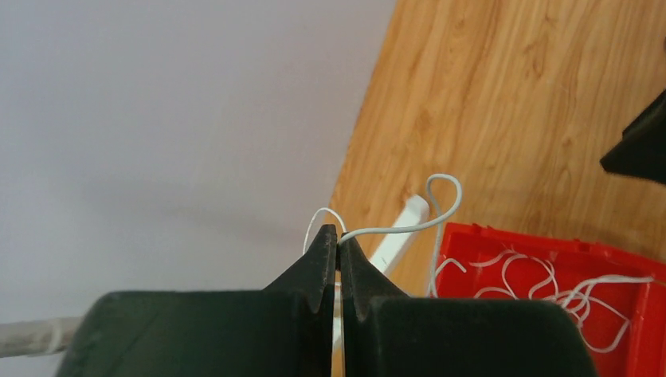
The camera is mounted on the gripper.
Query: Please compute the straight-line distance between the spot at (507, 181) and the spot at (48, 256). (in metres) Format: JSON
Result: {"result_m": 0.51}
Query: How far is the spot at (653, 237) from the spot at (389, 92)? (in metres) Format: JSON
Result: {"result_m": 0.39}
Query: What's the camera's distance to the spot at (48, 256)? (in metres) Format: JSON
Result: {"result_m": 0.36}
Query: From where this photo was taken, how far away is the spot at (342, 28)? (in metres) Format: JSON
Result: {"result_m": 0.56}
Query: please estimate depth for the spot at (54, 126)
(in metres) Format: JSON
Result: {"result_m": 0.35}
